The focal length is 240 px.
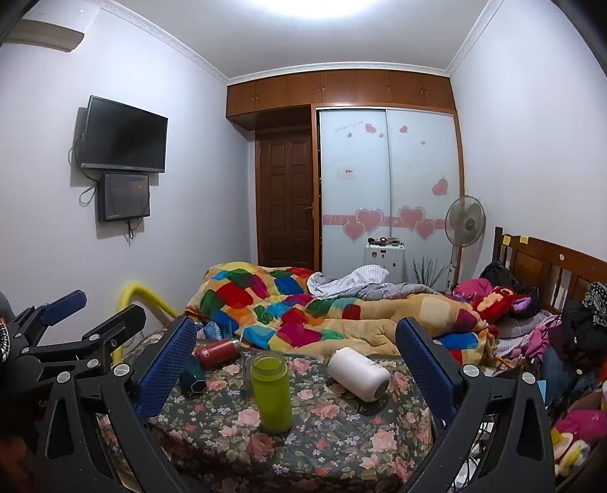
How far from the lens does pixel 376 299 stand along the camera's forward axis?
103.6 cm

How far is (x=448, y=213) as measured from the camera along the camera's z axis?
1668 millimetres

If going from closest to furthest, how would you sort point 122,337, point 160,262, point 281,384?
point 122,337 → point 281,384 → point 160,262

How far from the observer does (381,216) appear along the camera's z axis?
7.574 ft

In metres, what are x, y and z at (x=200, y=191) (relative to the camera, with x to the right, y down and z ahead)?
(-0.980, -0.534, 2.107)

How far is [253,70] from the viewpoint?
215.4cm

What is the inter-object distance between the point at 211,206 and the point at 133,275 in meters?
1.18

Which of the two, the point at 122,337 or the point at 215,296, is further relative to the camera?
the point at 215,296

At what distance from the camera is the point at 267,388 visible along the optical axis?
33.5 cm

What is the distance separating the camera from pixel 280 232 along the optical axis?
3218 millimetres

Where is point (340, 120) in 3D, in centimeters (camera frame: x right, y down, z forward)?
(39.1, -130.6, 222.6)

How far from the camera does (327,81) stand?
83.93 inches

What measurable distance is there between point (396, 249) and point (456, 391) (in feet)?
6.76

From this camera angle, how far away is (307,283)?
4.470ft

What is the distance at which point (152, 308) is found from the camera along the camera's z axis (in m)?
1.49

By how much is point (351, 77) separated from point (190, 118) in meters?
1.69

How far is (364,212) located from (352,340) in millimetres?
1697

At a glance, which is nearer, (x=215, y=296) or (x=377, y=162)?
(x=215, y=296)

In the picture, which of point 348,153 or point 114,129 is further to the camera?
point 348,153

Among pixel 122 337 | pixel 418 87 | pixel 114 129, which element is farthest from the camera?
pixel 418 87

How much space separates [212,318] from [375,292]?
2.419 ft

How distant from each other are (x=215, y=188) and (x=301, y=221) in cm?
121.0

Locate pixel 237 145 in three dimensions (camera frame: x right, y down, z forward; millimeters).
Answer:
(-822, -1287, 2793)
